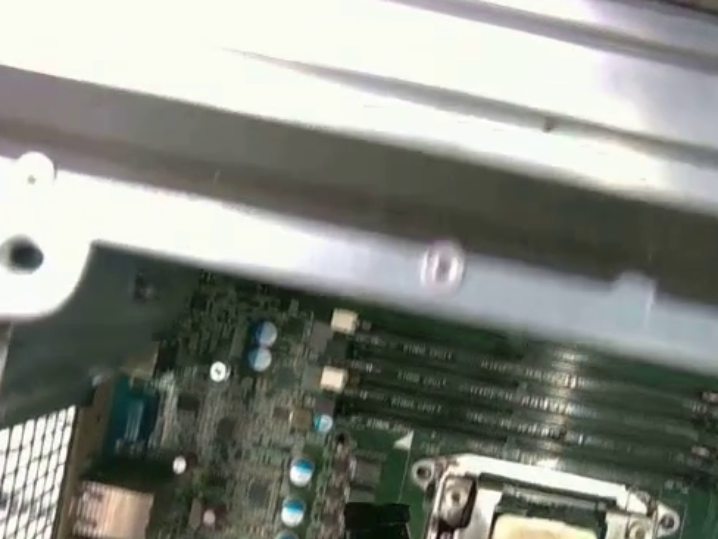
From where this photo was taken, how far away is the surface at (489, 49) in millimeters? Approximately 253 mm
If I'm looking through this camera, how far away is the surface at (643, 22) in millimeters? Approximately 255 mm
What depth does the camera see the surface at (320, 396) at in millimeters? Approximately 213 mm
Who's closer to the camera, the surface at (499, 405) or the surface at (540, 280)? The surface at (540, 280)
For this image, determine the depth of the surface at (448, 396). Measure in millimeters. Approximately 215 mm
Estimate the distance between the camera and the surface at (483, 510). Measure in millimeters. Approximately 208 mm
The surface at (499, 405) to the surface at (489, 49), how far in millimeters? Approximately 148 mm
